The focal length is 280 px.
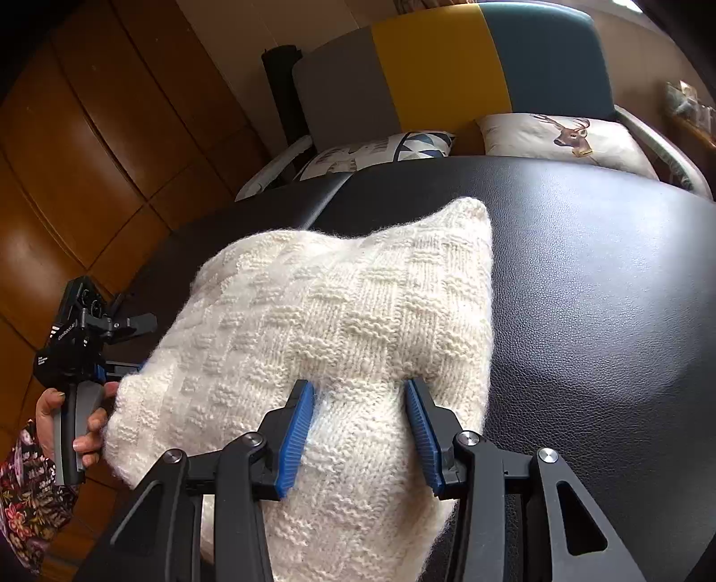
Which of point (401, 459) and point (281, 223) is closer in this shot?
point (401, 459)

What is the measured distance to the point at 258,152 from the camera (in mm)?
1387

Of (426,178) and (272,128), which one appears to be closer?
(426,178)

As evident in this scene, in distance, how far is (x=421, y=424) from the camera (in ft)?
0.297

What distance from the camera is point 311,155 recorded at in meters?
1.049

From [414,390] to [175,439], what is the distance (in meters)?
0.143

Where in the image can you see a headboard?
[448, 67]

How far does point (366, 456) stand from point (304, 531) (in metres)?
0.042

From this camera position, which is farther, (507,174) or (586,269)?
(507,174)

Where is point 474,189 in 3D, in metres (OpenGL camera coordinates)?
(0.151, 0.161, -0.316)

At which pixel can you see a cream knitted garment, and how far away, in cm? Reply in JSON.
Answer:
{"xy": [340, 314], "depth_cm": 13.4}

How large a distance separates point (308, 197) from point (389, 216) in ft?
0.734

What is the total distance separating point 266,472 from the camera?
0.068 meters

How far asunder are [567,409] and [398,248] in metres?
0.155

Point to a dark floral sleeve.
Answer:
(27, 493)

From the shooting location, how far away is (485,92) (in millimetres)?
575

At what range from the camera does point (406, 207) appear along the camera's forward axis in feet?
1.136

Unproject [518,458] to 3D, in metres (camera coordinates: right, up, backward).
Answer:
(0.053, -0.049, -0.071)

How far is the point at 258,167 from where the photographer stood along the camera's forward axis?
141.0cm

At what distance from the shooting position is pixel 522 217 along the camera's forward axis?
25.5 centimetres
